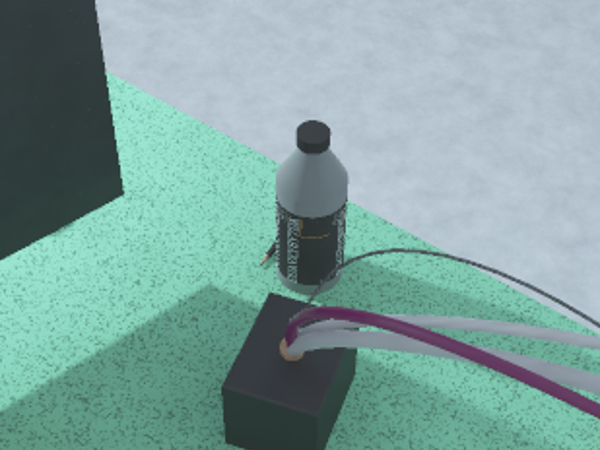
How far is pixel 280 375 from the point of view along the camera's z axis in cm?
90.1

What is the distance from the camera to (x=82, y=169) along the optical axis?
99.3 centimetres

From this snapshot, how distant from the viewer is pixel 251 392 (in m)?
0.890

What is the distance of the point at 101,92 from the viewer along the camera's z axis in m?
0.952

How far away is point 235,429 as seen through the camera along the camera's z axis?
3.069 feet

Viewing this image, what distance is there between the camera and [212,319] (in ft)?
3.449

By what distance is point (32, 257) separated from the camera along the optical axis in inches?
43.37

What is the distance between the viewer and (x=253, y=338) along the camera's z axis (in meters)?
0.926

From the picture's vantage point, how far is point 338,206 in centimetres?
99.5
